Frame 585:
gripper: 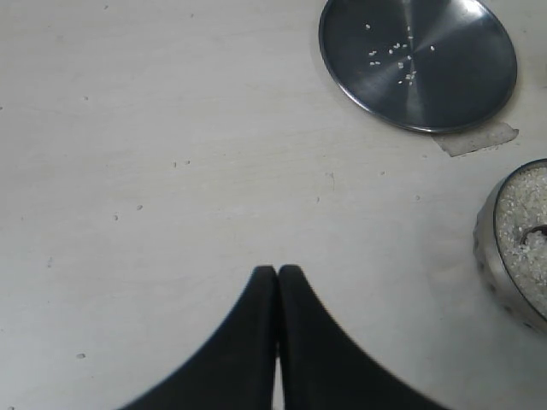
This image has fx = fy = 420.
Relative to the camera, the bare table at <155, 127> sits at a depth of 36.6 centimeters.
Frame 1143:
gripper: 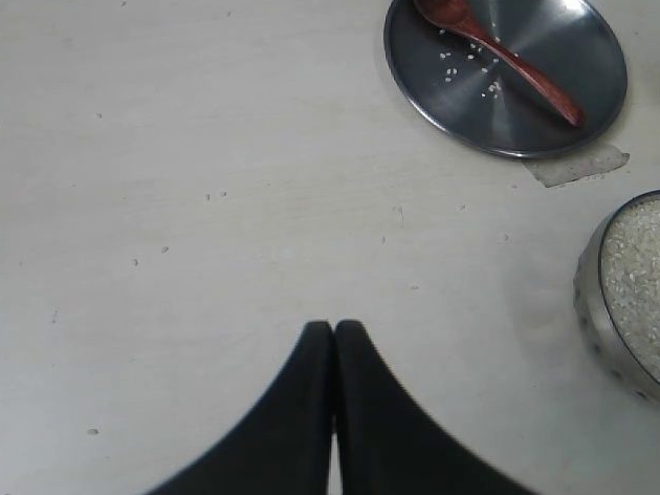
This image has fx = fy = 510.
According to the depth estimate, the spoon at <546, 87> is 41.2 centimeters from the camera.
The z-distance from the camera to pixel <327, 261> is 35.1 centimeters.
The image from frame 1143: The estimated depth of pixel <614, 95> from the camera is 42.8 centimeters.
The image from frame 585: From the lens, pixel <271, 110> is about 39.1 centimeters away.
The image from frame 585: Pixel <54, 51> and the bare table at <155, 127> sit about 11.7 centimeters from each other.
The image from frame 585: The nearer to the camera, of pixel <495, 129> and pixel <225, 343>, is pixel <225, 343>.
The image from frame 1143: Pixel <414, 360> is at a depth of 33.7 centimeters.
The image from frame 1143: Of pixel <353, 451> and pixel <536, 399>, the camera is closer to pixel <353, 451>.
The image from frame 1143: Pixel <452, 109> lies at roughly 40.9 centimeters from the camera.
